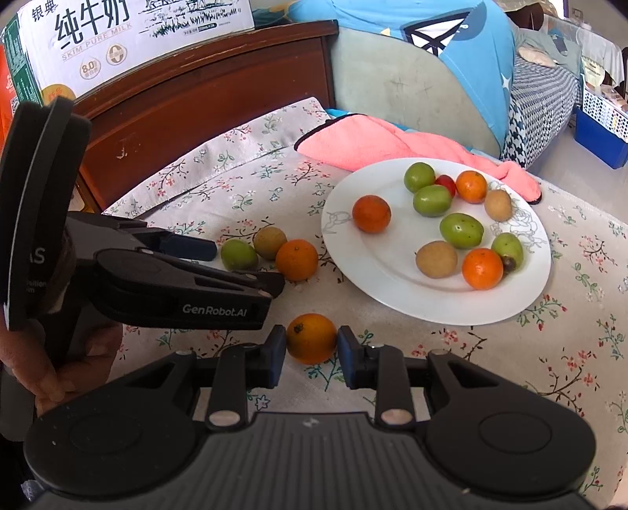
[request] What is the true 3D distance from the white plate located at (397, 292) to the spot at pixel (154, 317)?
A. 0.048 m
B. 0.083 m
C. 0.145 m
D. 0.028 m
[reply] C. 0.145 m
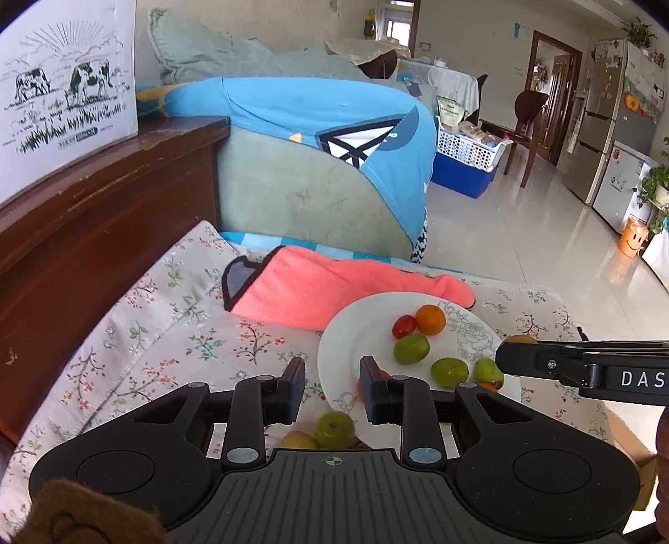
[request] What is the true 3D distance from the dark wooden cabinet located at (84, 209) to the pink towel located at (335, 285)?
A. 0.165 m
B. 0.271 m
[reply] B. 0.271 m
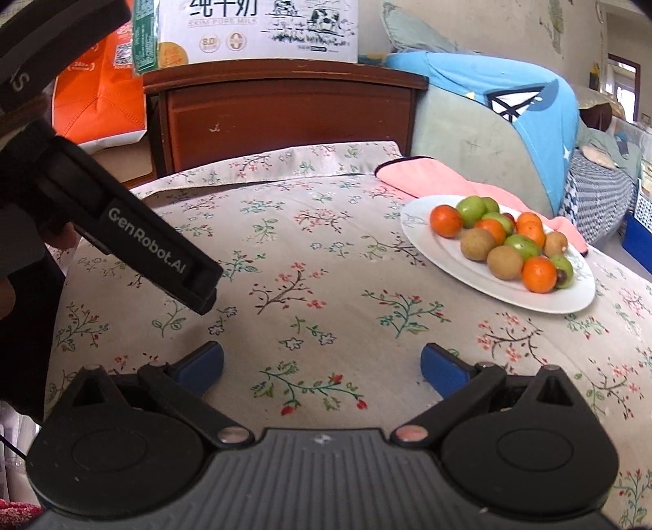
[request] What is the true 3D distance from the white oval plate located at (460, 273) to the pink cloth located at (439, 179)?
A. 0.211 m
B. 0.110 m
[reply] A. 0.211 m
